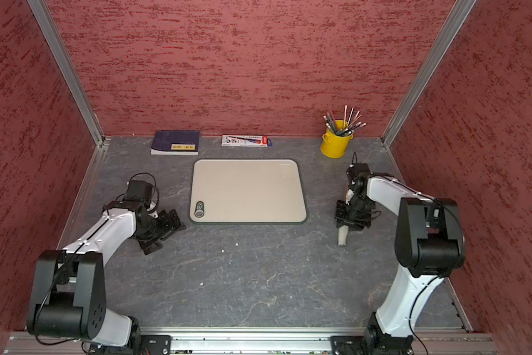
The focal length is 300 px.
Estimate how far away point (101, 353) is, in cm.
68.4
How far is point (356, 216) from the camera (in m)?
0.862
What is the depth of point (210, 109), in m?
1.166
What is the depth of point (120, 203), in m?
0.668
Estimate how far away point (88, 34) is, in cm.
93.8
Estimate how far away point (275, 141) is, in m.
1.229
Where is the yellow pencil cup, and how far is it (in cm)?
(334, 145), 114.1 cm
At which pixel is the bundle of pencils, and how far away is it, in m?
(351, 120), 1.106 m
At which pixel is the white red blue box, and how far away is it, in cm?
(235, 140), 120.2 cm
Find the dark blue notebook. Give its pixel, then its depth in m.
(164, 142), 1.209 m
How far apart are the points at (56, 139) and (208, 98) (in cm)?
53.2
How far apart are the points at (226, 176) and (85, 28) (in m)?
0.653
